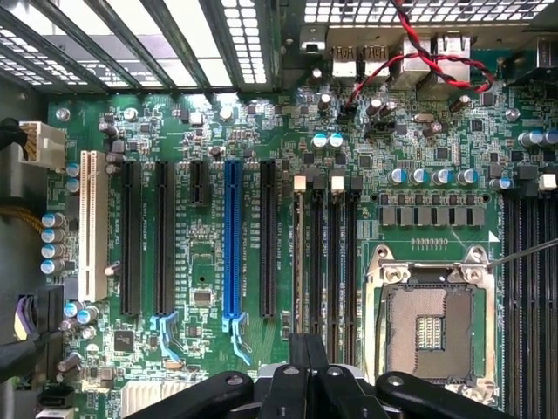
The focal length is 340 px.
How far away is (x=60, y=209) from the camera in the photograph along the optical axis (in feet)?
0.681

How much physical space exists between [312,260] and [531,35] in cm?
16.6

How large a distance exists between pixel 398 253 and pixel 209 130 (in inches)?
5.32

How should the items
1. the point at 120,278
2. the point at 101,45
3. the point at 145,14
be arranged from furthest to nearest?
1. the point at 120,278
2. the point at 101,45
3. the point at 145,14

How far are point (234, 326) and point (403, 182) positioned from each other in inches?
5.08

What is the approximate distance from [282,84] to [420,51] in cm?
11.2

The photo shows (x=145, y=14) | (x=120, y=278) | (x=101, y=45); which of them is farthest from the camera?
(x=120, y=278)

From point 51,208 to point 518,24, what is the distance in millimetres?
276

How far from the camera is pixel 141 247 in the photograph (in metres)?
0.206

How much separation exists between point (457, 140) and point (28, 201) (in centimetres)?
25.6

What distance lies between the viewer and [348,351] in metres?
0.202

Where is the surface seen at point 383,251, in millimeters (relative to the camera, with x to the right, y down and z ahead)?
(62, 23, 204)

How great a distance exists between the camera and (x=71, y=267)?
8.12 inches

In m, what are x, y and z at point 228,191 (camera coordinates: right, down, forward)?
(-0.028, -0.013, 0.198)

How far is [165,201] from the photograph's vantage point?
7.95 inches

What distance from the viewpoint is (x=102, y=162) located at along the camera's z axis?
198 millimetres

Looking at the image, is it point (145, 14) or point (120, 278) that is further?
point (120, 278)

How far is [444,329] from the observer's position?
202 mm

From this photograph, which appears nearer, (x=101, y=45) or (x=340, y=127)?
(x=101, y=45)

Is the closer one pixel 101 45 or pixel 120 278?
pixel 101 45

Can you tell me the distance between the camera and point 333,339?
202 millimetres

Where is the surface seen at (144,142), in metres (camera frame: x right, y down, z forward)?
(-0.082, -0.043, 0.208)

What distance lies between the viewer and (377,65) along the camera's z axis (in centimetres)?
19.1
